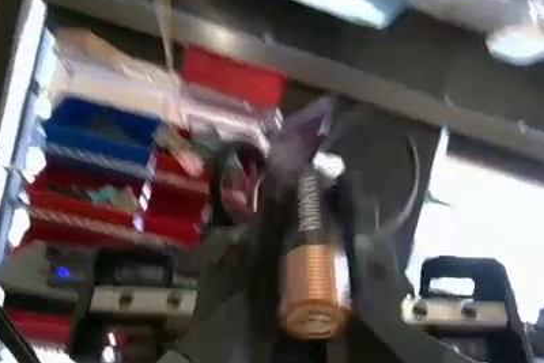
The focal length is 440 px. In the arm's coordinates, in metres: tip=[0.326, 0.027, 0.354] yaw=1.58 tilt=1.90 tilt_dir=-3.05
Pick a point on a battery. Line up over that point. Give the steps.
Battery: at (313, 282)
Going straight down, the gripper lands at: (308, 313)
Gap right in the image ~ -0.003 m
Gap up in the image ~ -0.012 m (as if seen from straight overhead; perspective puts the point's pixel above the landing spot)
Image right, in the arm's axes = (cos(yaw), sin(yaw)) = (cos(1.58), sin(1.58)) = (-0.009, 1.000)
Image up, in the arm's axes = (-sin(yaw), cos(yaw)) = (-1.000, -0.009)
Move = gap right * image right + gap up * image up = -0.003 * (-0.009, 1.000) + (-0.012) * (-1.000, -0.009) = (0.012, -0.003) m
New position = tip + move = (0.326, 0.027) + (0.012, -0.003) = (0.338, 0.024) m
Length of the move = sqrt(0.012**2 + (-0.003)**2) = 0.012 m
Lined up already (within 0.02 m)? 0.012 < 0.02, so yes
